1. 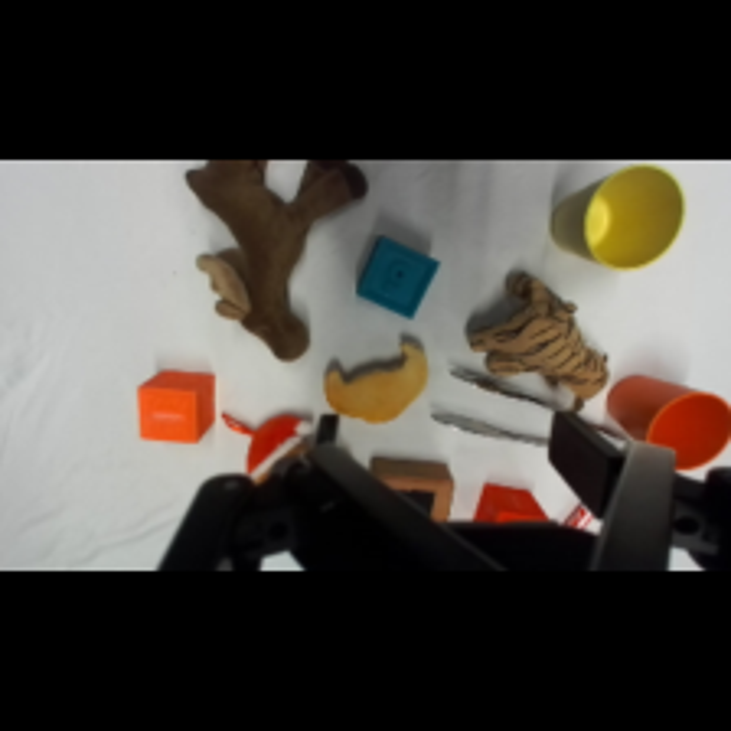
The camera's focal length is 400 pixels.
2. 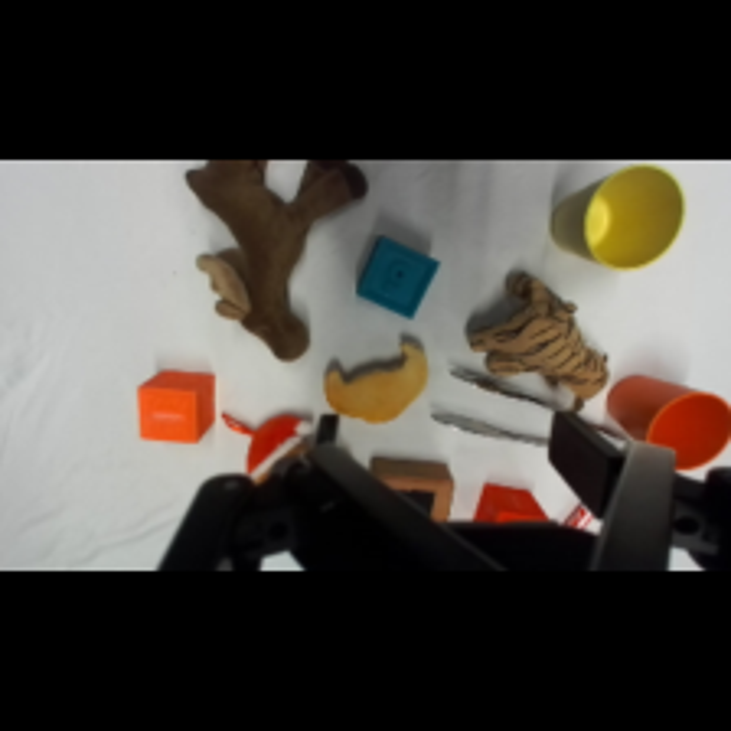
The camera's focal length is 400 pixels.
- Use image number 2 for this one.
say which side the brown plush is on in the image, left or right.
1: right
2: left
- 2
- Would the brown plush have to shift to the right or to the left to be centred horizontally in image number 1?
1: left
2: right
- 2
